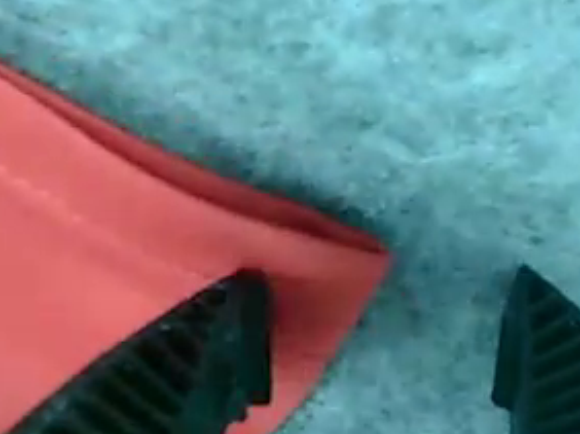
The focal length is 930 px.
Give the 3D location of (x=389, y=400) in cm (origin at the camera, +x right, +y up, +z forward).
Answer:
(1.5, -2.7, 13.9)

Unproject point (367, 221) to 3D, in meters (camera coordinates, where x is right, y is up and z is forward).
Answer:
(0.010, -0.001, 0.122)

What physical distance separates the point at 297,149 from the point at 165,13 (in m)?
0.023

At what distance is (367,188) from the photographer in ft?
0.390

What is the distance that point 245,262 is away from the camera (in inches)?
4.82

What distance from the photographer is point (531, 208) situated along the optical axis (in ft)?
0.388

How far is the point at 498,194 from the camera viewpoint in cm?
11.7

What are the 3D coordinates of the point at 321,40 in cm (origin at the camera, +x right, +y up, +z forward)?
(0.4, 2.1, 10.8)

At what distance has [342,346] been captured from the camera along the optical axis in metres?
0.134

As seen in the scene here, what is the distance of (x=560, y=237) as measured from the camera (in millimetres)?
120

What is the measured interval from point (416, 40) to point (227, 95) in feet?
0.079

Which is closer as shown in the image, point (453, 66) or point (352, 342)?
point (453, 66)

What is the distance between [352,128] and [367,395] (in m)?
0.045

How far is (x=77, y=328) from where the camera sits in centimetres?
13.1

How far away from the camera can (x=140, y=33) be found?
110 millimetres

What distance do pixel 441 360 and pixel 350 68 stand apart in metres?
0.048

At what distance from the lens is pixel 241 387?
120mm

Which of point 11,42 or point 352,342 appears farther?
point 352,342
